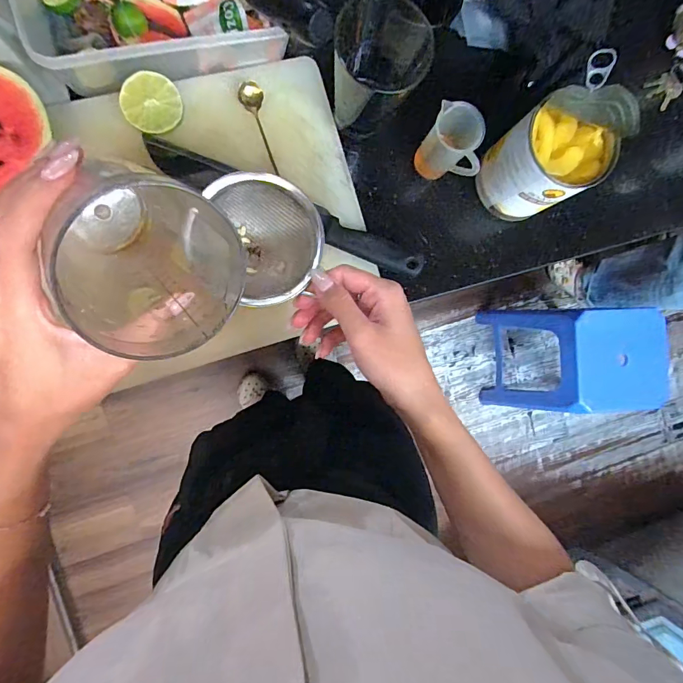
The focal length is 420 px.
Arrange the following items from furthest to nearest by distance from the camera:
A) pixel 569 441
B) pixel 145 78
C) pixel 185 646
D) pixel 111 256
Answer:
1. pixel 569 441
2. pixel 145 78
3. pixel 111 256
4. pixel 185 646

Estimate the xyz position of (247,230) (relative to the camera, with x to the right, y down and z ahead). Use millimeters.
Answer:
(-77, -91, 343)

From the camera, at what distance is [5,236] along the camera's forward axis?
184 millimetres

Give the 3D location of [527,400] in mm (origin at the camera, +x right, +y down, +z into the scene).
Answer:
(544, 173, 1232)

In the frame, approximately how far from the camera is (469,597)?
201 millimetres

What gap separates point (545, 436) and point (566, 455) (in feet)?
0.354

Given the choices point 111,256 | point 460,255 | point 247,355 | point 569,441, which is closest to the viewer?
point 111,256

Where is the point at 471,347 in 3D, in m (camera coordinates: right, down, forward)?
(0.440, 0.022, 1.419)

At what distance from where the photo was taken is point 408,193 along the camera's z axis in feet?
1.689

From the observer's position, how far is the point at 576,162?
17.19 inches

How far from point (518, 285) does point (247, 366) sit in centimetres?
94.0

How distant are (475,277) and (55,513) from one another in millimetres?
1314

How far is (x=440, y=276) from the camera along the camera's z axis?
0.519 m

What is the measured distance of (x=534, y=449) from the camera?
4.767ft

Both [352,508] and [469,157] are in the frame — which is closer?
[352,508]

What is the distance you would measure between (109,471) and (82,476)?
0.069 metres

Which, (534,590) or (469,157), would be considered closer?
(534,590)

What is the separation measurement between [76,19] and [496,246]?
52.5 centimetres

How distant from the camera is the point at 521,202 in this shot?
1.568 ft

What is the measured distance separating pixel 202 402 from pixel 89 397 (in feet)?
3.598

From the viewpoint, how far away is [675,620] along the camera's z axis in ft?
3.442

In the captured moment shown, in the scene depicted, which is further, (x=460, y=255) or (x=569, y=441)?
(x=569, y=441)

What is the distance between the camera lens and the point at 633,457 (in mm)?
1527
